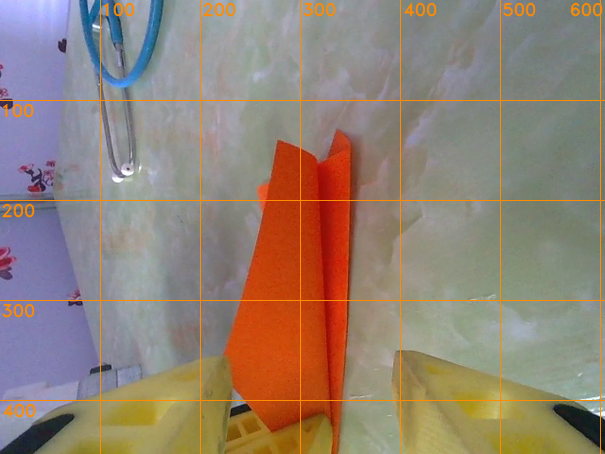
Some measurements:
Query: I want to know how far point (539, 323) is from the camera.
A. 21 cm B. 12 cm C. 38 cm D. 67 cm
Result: B.
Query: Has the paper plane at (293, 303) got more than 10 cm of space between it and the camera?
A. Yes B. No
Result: A.
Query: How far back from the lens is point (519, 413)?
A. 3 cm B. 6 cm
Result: B.
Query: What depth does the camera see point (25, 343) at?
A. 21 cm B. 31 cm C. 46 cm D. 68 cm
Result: D.
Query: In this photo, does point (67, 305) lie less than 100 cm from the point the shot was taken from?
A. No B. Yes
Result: B.
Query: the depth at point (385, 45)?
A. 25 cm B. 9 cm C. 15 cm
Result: C.
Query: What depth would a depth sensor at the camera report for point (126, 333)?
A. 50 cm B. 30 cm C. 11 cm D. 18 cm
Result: A.
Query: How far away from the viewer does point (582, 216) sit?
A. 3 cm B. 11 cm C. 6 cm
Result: B.
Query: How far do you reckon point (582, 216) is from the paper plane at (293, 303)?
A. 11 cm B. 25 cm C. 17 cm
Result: A.
